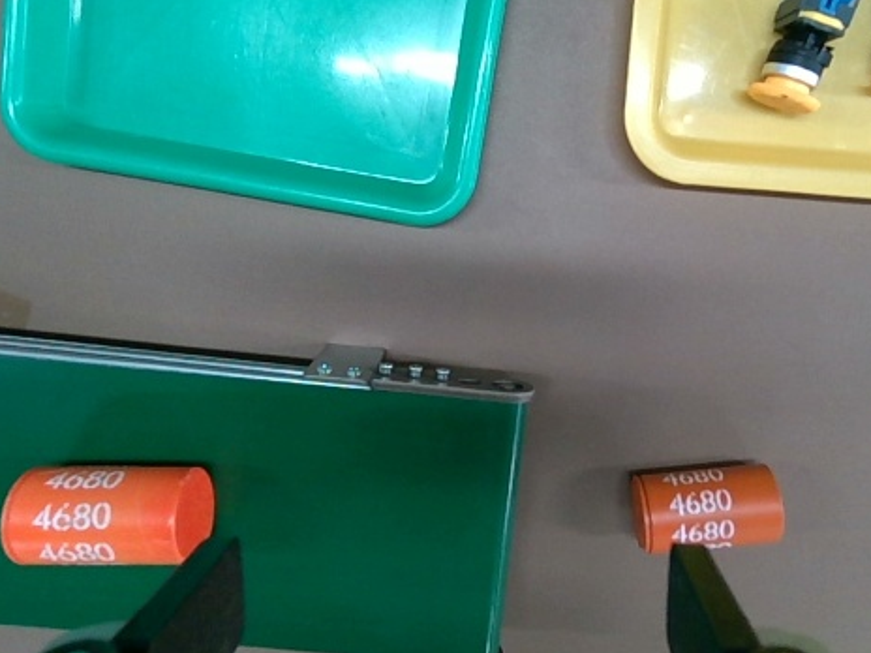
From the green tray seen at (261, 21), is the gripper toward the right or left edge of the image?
right
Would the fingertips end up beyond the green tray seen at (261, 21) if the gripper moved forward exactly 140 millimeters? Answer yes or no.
no
